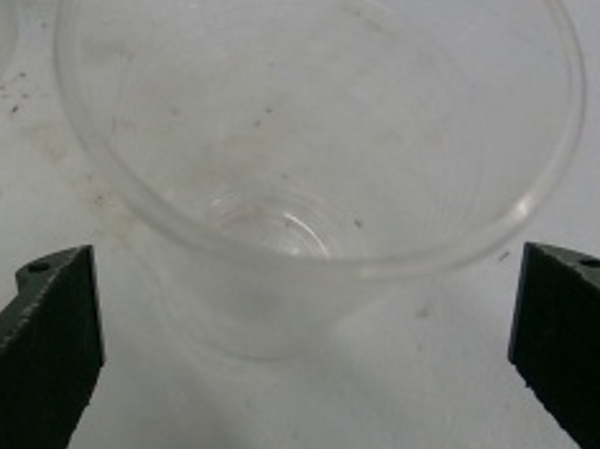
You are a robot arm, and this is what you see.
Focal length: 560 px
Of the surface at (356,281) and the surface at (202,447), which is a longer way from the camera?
surface at (356,281)
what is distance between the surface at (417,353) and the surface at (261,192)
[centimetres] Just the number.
6.4
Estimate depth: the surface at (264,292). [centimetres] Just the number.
15.5
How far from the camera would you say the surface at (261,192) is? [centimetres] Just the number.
16.8
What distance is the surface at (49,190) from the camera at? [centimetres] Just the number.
15.6
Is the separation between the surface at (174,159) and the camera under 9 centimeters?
nope
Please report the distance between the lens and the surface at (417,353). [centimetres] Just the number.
15.5
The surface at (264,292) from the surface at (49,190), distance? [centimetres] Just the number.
6.9
